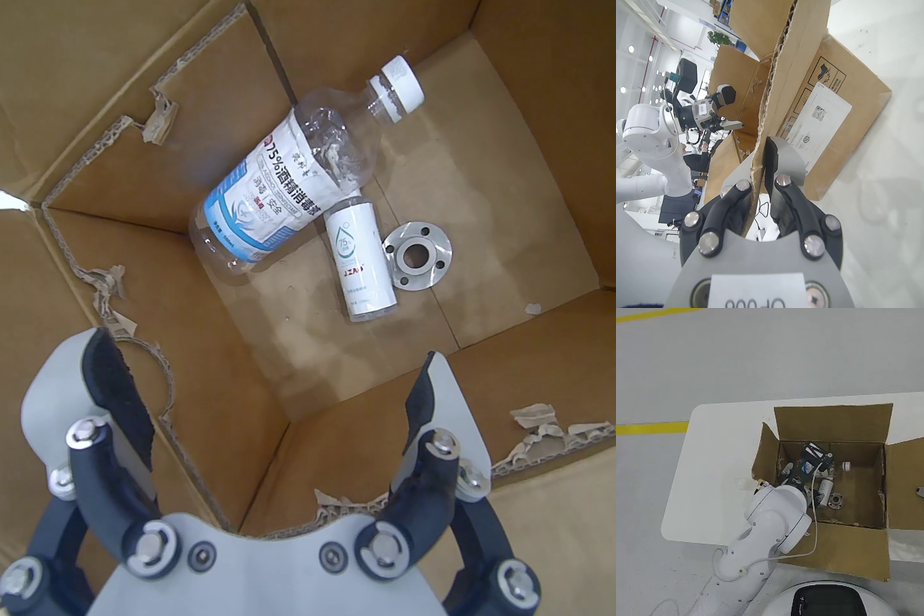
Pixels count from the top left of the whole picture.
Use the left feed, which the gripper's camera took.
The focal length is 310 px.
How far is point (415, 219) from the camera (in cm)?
25.6
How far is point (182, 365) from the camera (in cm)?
22.4
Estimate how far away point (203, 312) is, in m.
0.276
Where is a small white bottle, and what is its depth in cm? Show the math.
Pixel: (362, 257)
Edge pixels: (335, 264), (383, 252)
Span in pixels = sqrt((383 - 335)^2 + (264 - 252)^2) = 49 px
Actual span ≈ 3.9 cm
Depth = focal length * actual span / span in pixels = 310 * 3.9 / 49 = 24.7 cm
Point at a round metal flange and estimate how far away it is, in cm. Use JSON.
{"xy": [418, 255], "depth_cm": 25.5}
